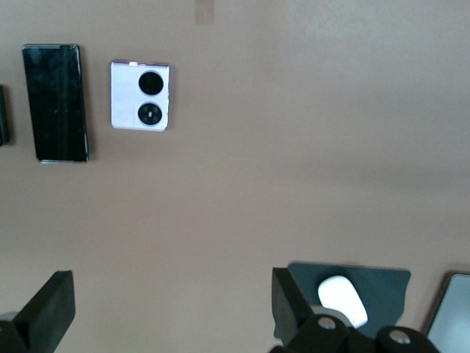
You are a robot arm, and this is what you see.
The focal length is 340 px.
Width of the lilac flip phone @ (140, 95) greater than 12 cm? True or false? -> false
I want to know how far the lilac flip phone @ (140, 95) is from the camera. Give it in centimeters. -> Close to 43.6 cm.
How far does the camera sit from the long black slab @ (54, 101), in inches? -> I'd estimate 17.4 in.
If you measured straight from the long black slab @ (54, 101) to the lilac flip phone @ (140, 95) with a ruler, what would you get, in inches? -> Around 4.5 in.
